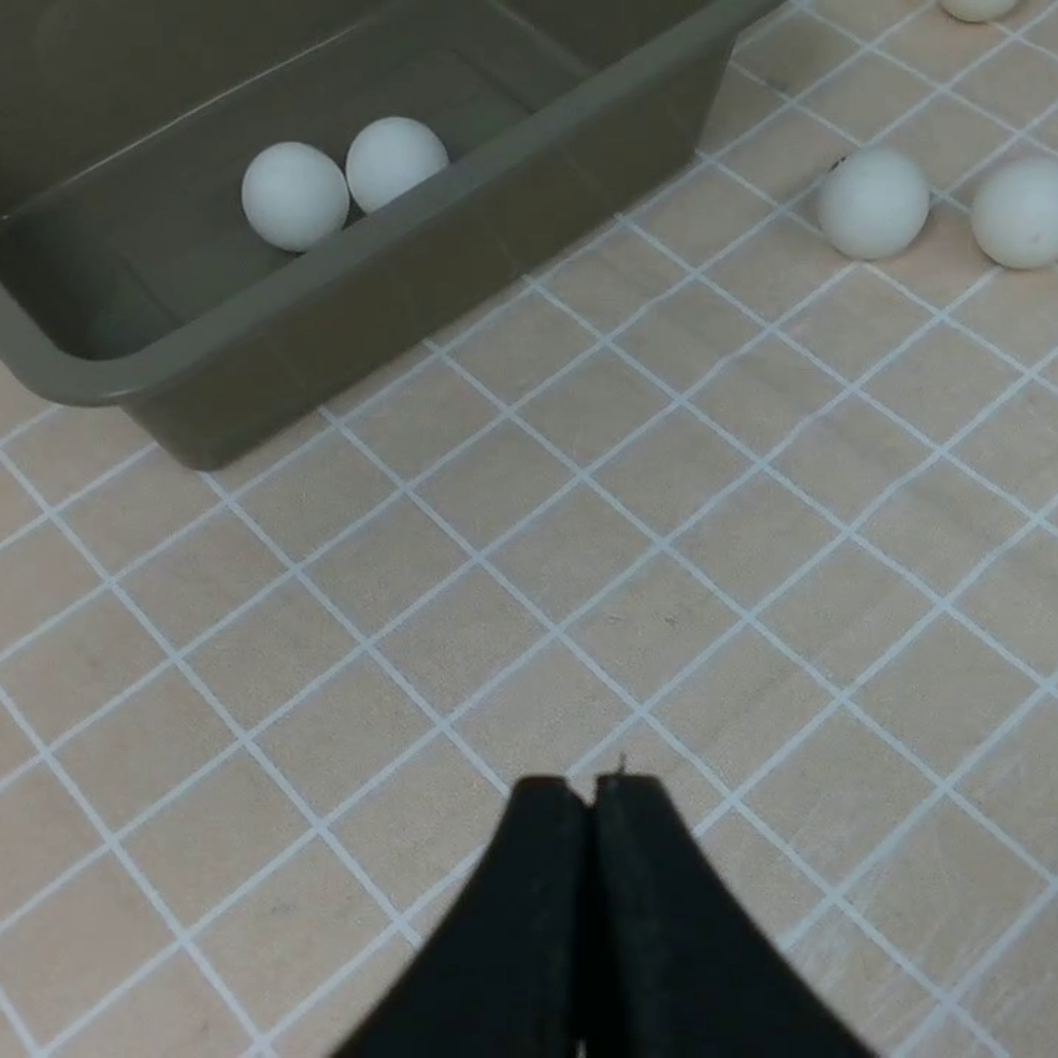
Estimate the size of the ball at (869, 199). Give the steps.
Physical size ≈ 3.9 cm
Edges: (836, 166), (911, 241)
Size in the image = √((911 - 836)² + (241 - 166)²) = 106 px
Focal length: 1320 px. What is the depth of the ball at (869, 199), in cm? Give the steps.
Distance from the camera = focal length · physical size / size in the image = 1320 · 3.9 / 106 = 48.6 cm
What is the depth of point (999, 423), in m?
0.461
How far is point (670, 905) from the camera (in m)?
0.090
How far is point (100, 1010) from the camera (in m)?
0.369
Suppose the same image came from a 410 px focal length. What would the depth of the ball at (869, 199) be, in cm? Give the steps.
Distance from the camera = focal length · physical size / size in the image = 410 · 3.9 / 106 = 15.1 cm
